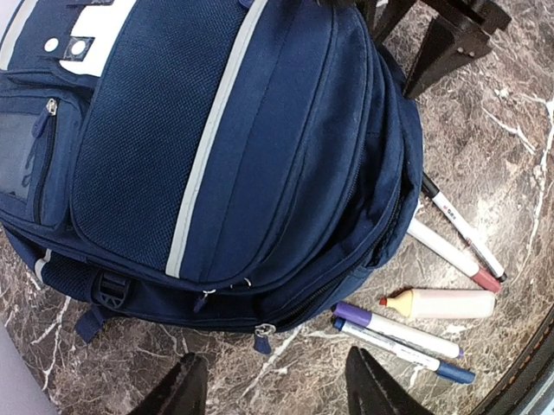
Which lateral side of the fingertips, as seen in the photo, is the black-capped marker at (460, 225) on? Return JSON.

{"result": "right"}

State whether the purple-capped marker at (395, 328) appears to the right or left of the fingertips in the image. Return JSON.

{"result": "right"}

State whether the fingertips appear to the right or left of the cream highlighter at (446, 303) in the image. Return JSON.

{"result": "left"}

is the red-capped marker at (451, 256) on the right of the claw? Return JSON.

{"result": true}

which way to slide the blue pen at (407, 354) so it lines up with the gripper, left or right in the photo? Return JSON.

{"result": "left"}

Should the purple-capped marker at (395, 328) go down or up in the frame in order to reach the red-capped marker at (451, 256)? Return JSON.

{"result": "up"}

